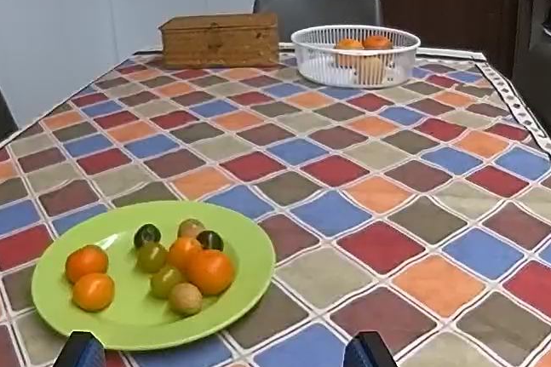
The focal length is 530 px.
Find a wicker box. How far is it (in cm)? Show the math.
Pixel: (223, 37)
Edge pixels: (163, 42), (277, 39)
Size in pixels = √((277 - 163)² + (42 - 39)²) = 114 px
Physical size ≈ 25.0 cm
Depth = focal length × physical size / size in pixels = 530 × 25.0 / 114 = 116.2 cm
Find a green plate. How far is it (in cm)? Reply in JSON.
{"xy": [138, 322], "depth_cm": 42.0}
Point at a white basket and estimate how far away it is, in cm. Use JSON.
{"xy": [375, 68], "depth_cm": 91.1}
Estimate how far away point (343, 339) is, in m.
0.39
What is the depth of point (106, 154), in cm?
74.5
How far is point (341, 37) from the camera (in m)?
1.11
